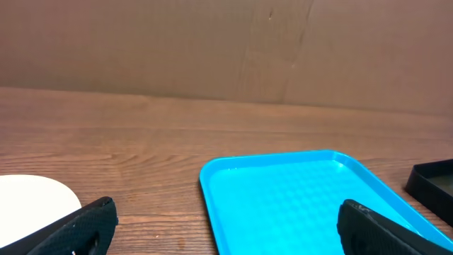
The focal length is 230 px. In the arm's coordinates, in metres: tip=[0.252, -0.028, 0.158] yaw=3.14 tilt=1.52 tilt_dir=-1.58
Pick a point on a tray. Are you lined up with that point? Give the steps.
Tray: at (297, 191)
Going straight down, the gripper lands: below the image
Error right in the image ≈ 0.137 m
Error up in the image ≈ 0.195 m
Image right, in the arm's axes = (cos(yaw), sin(yaw)) = (cos(3.14), sin(3.14)) = (-1.000, 0.002)
Image up, in the arm's axes = (-sin(yaw), cos(yaw)) = (-0.002, -1.000)
Move = error right × image right + error up × image up = 0.137 × (-1.000, 0.002) + 0.195 × (-0.002, -1.000) = (-0.137, -0.195) m
Goal = tip + move = (0.252, -0.028) + (-0.137, -0.195) = (0.115, -0.223) m
Length of the move = √((-0.137)² + (-0.195)²) = 0.238 m
Lined up (within 0.02 m)? 0.238 ≥ 0.02, so no
